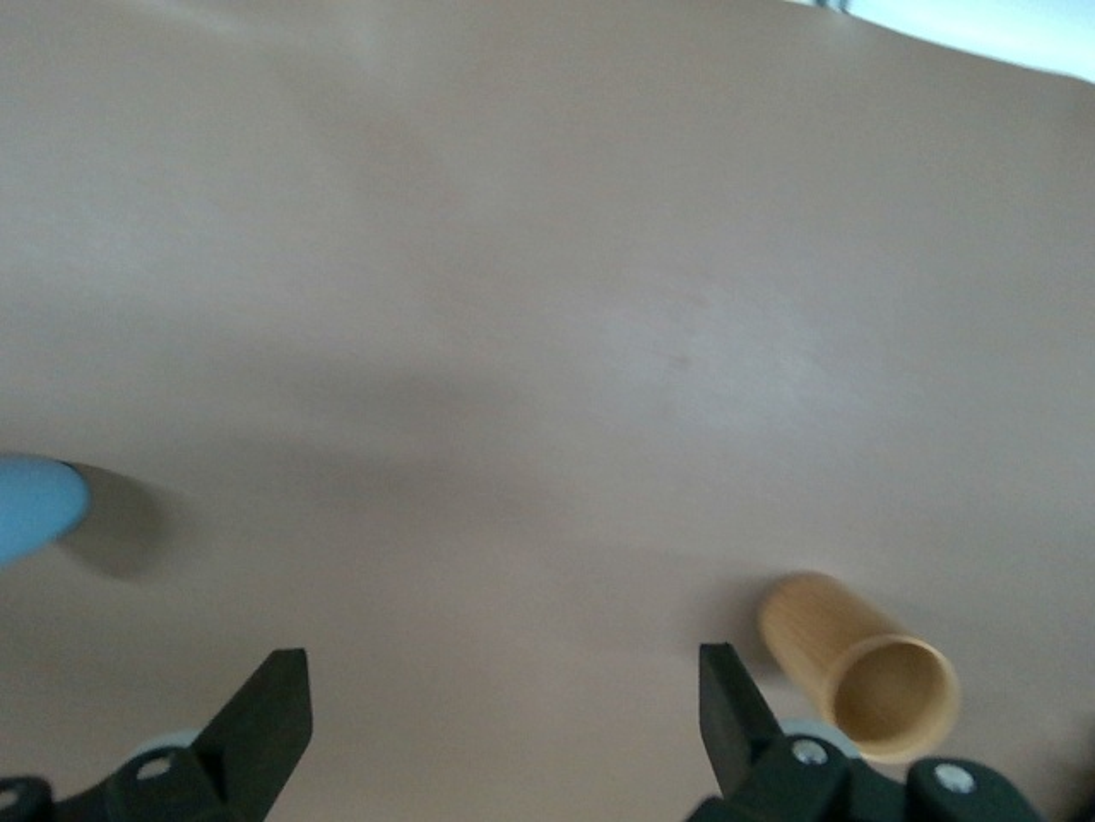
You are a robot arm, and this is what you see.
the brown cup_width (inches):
3
